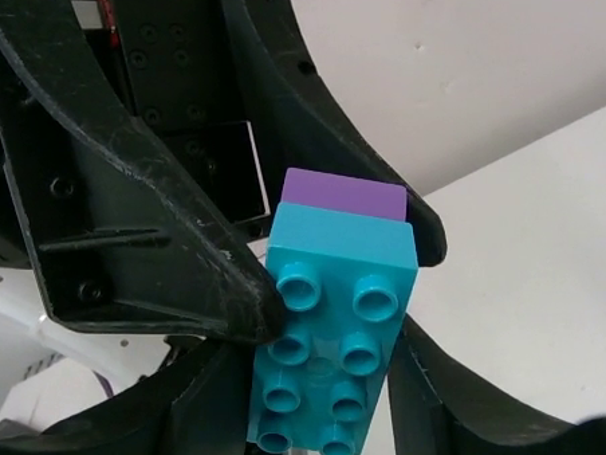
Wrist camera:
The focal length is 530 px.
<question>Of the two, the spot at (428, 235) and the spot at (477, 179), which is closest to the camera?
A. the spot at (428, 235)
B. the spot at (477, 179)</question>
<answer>A</answer>
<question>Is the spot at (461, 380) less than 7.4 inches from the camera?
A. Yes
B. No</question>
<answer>A</answer>
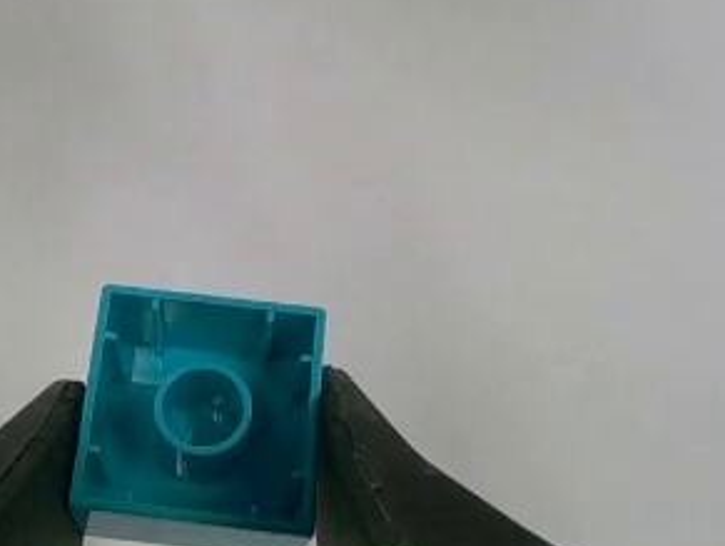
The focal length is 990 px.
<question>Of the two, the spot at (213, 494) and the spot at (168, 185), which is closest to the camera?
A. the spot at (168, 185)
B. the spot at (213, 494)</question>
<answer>B</answer>
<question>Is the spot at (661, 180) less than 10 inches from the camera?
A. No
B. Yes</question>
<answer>A</answer>
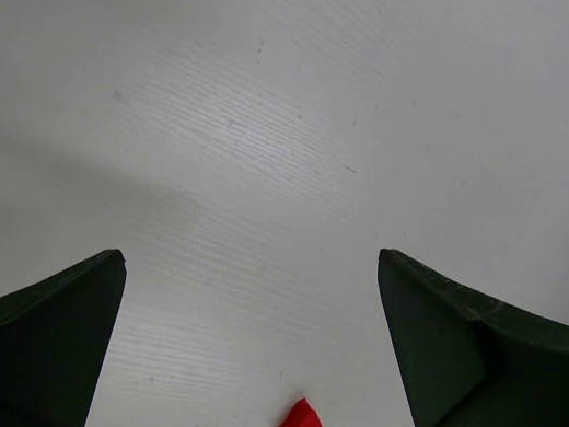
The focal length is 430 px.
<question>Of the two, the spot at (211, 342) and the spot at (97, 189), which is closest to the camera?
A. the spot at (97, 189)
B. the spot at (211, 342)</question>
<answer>A</answer>
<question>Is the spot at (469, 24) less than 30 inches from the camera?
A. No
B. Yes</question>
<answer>B</answer>
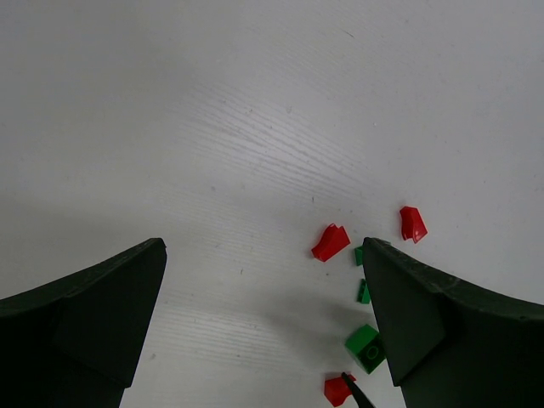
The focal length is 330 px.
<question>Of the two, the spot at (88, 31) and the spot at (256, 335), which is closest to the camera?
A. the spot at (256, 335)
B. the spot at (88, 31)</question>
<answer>B</answer>
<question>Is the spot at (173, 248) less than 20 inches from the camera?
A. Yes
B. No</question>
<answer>A</answer>
